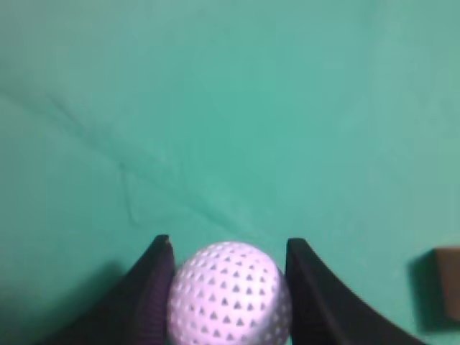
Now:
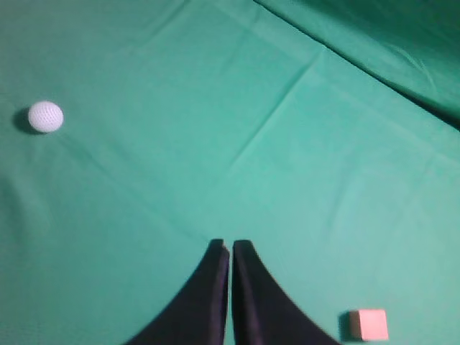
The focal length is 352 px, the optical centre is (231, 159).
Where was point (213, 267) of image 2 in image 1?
on the gripper
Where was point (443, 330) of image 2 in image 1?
out of view
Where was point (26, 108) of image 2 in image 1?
out of view
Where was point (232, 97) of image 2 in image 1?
out of view
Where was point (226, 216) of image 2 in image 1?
[127, 123]
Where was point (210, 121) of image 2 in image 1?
out of view
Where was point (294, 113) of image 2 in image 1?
out of view
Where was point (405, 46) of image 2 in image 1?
out of view
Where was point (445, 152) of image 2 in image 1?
out of view
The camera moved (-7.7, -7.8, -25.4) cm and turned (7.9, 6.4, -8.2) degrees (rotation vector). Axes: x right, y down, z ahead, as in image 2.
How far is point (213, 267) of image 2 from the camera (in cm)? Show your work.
In image 1: it moves with the camera, so can't triangulate
Estimated depth ~ 9.4 cm
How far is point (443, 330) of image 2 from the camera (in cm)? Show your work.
In image 1: out of view, so can't triangulate
Estimated depth ~ 43.0 cm
